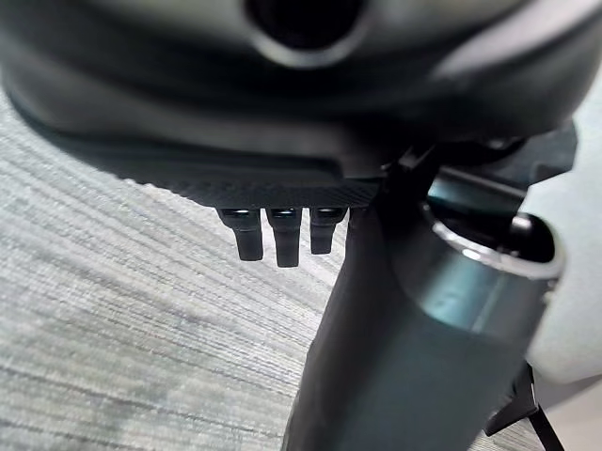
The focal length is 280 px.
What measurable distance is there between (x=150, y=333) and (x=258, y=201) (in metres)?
0.180

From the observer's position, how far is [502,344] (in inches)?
2.03

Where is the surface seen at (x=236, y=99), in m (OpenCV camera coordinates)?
(-0.013, -0.023, 0.048)

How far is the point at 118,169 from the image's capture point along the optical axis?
63mm

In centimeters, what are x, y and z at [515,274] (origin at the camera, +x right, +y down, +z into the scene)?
(3.3, 0.6, 4.7)

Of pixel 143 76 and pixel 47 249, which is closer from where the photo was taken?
pixel 143 76

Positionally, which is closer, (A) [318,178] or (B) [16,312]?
(A) [318,178]

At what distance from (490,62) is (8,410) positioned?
0.232 meters

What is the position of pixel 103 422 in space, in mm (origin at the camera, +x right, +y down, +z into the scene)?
(-122, 107, 165)

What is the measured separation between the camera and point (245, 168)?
62 mm

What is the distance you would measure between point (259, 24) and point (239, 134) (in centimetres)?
1.8

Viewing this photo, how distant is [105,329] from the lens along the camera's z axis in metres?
0.192

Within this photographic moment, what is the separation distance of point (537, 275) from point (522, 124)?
2.7cm

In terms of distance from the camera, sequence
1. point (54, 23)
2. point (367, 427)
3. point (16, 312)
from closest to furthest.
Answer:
point (54, 23) < point (367, 427) < point (16, 312)

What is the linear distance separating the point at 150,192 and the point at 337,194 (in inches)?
10.16

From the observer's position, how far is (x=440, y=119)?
50mm

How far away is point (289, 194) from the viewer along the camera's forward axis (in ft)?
0.265

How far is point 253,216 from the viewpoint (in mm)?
123

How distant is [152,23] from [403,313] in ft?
0.195

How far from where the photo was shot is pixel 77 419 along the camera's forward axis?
0.157 meters

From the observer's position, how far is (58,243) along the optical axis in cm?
19.8

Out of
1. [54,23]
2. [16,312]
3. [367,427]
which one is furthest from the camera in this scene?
[16,312]

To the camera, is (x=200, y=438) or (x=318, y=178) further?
(x=200, y=438)
